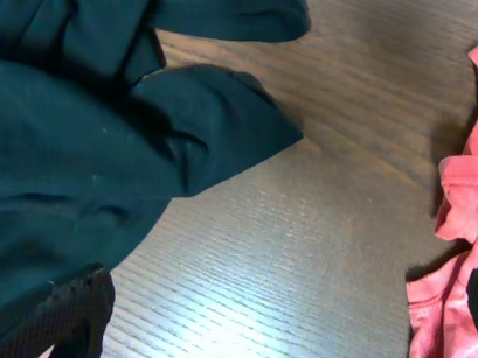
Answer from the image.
Is the dark garment seen at column 63, row 144 right of the gripper or left of it? Use a full sentence. Relative to the gripper, the dark garment seen at column 63, row 144 is on the left.
How far forward until the jaws are level with the dark garment seen at column 63, row 144 in centimeters? Use a full sentence. Measured along the approach axis, the fingertips are short of the dark garment seen at column 63, row 144 by 14.7 centimeters.
